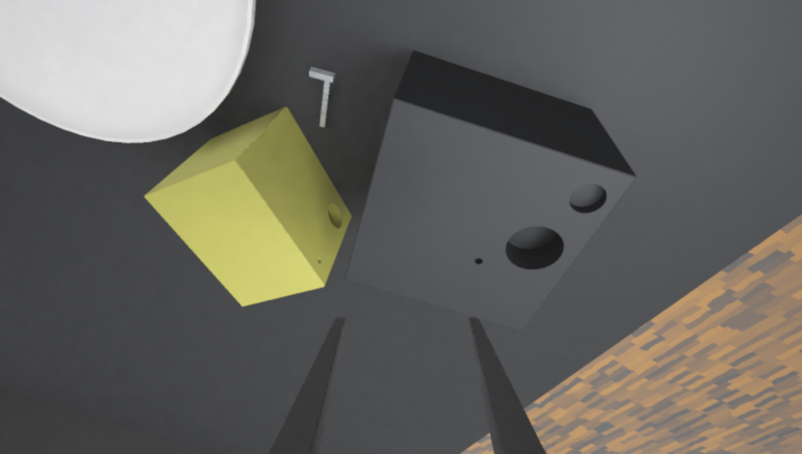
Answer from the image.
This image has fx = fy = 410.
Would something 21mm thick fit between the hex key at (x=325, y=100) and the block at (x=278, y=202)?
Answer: no
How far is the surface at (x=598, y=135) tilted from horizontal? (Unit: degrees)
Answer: 90
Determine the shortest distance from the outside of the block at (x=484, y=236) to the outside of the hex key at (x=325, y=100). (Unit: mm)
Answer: 38
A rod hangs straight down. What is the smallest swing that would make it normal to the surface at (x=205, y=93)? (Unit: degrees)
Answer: 35
